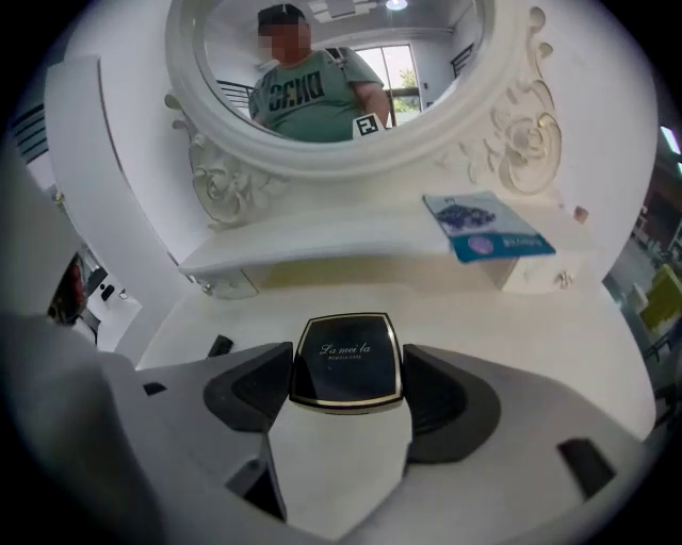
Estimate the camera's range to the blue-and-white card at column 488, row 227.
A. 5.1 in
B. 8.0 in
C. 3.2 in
A
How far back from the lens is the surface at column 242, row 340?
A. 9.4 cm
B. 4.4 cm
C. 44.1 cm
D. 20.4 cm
D
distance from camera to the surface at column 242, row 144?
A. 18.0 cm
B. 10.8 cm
A
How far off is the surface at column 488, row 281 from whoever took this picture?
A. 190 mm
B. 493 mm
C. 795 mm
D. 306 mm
A
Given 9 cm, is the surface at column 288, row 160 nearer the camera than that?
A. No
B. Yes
A
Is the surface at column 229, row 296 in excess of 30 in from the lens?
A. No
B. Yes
A
